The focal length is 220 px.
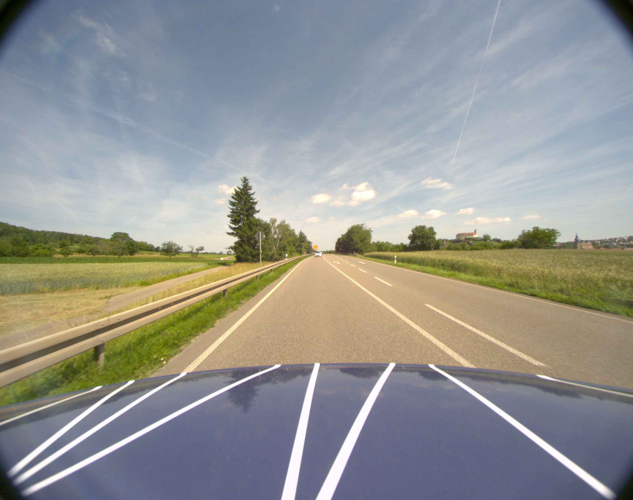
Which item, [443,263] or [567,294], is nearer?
[567,294]

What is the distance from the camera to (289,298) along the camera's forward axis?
313 inches

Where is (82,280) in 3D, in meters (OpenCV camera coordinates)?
(-22.20, 2.67, 20.94)

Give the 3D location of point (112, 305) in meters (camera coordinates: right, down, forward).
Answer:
(-13.83, 3.58, 14.97)

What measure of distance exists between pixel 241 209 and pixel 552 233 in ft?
277

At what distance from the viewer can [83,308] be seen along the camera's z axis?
46.5ft

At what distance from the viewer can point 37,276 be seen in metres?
20.5

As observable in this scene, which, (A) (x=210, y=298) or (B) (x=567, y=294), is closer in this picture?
(A) (x=210, y=298)

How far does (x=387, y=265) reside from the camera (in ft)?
75.6

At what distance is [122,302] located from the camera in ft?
51.9

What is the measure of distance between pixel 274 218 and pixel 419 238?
1697 inches

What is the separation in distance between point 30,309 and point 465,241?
8474cm

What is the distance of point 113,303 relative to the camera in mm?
15548

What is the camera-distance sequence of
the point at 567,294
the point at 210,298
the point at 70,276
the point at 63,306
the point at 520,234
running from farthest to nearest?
the point at 520,234, the point at 70,276, the point at 63,306, the point at 567,294, the point at 210,298

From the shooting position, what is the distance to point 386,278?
1262cm

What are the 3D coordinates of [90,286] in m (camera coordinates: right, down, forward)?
(-21.27, 3.15, 20.79)

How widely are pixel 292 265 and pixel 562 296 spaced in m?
19.5

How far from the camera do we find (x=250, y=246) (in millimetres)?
46438

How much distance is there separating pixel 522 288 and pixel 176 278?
108 feet

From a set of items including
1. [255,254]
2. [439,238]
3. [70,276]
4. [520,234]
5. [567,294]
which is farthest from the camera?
[520,234]

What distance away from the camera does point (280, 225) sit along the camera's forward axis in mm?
61125

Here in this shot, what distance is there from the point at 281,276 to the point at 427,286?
340 inches

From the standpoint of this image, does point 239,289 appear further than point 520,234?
No
